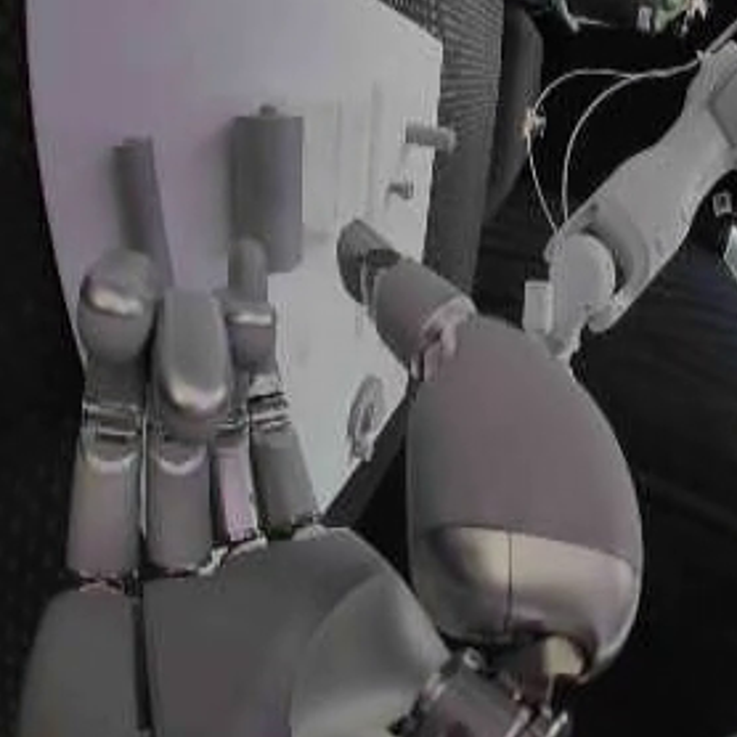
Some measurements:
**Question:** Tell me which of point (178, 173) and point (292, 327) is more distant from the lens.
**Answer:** Point (292, 327), by depth.

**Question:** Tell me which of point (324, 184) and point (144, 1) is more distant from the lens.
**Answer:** Point (324, 184), by depth.

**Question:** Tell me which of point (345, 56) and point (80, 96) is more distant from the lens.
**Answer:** Point (345, 56), by depth.

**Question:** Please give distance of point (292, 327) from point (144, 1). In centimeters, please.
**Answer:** My estimate is 17.0 centimeters.

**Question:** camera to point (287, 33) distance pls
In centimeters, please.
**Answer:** About 14.6 centimeters from the camera.

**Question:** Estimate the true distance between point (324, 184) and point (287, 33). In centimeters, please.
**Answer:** roughly 7.9 centimeters

